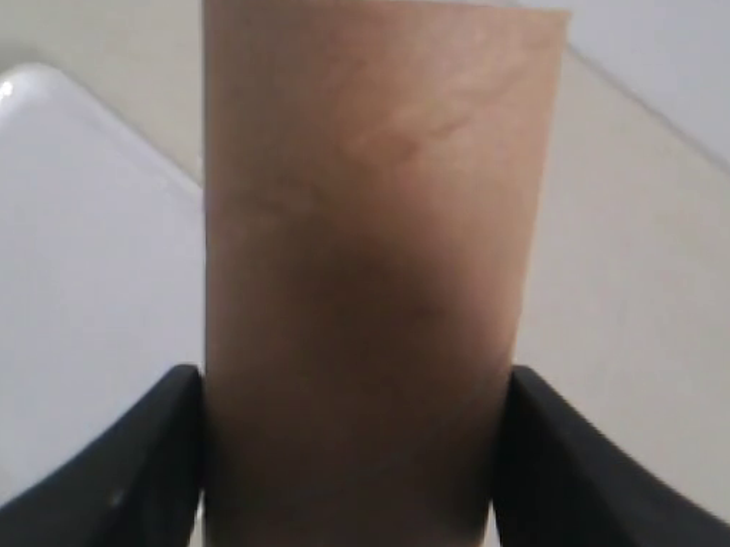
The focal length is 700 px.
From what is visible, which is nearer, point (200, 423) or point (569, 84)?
point (200, 423)

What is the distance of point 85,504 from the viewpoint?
7.7cm

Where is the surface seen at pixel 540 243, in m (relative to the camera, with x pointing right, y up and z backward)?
(0.104, 0.018, -0.417)

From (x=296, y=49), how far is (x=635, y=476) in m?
0.063

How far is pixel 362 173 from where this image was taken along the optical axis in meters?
0.080

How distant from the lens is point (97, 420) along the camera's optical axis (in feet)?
1.279

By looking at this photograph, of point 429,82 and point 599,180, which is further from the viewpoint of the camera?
point 599,180

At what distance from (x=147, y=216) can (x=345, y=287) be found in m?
0.353

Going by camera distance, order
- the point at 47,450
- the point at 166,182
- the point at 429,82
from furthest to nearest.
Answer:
the point at 166,182 > the point at 47,450 > the point at 429,82

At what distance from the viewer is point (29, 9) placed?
0.442 meters

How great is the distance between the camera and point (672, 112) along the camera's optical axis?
0.437 metres

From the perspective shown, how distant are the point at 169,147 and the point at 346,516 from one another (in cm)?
35.9

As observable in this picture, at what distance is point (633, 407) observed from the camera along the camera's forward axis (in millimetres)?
399

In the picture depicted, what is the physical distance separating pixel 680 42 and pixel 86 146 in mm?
351

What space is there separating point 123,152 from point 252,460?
0.360 meters

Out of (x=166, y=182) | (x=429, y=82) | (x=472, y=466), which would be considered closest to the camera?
(x=429, y=82)

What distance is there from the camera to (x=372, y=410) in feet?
0.305

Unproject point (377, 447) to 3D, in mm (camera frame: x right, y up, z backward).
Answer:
(2, -23, -94)

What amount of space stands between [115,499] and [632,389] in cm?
36.9

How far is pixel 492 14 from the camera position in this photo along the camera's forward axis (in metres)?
0.076

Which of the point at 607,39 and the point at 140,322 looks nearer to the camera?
the point at 140,322

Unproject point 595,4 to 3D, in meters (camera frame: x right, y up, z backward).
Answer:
(0.138, 0.161, -0.417)

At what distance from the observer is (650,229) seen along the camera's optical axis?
42.1cm
